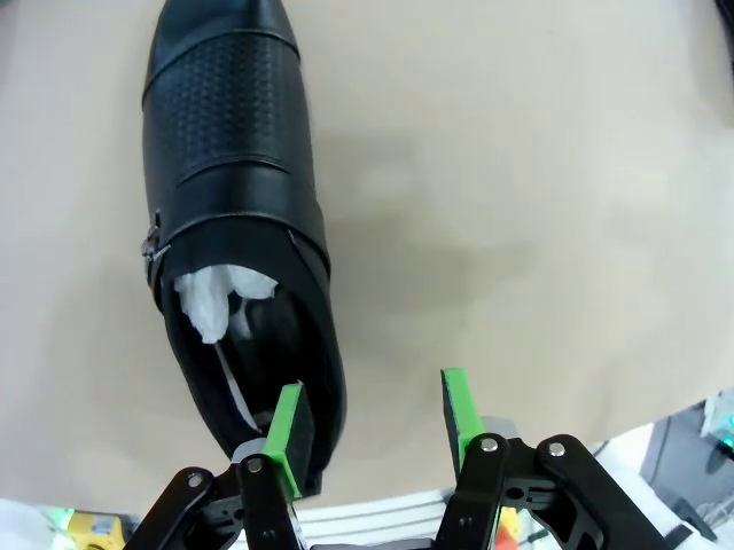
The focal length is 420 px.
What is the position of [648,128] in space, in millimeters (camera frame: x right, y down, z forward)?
(216, -118, 255)

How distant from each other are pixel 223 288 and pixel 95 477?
226 mm

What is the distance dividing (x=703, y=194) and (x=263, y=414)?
0.386 meters

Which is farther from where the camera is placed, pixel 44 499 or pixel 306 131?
pixel 44 499

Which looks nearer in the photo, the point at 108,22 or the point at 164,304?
the point at 164,304

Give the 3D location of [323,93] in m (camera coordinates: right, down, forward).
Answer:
(-0.025, -0.104, 0.213)

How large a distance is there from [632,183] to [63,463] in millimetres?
480

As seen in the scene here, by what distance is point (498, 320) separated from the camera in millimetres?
266

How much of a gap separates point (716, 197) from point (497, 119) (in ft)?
0.821

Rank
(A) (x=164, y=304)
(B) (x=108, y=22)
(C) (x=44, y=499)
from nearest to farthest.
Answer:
(A) (x=164, y=304), (B) (x=108, y=22), (C) (x=44, y=499)

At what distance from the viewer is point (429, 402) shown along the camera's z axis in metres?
0.271

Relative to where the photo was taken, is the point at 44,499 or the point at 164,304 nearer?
the point at 164,304

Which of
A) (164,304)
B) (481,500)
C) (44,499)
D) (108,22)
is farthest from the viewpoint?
(44,499)

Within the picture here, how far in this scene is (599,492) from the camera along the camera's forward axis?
77 mm

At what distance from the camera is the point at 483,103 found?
0.230 m

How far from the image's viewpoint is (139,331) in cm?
22.5

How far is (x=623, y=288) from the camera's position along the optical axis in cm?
28.2

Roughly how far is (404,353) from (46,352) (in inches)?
9.46

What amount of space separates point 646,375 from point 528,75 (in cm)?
27.4

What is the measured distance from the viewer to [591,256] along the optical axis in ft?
0.881

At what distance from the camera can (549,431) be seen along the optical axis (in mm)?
300

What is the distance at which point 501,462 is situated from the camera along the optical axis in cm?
9.2

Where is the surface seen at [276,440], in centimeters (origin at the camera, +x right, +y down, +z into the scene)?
(-2.7, 4.6, 11.3)
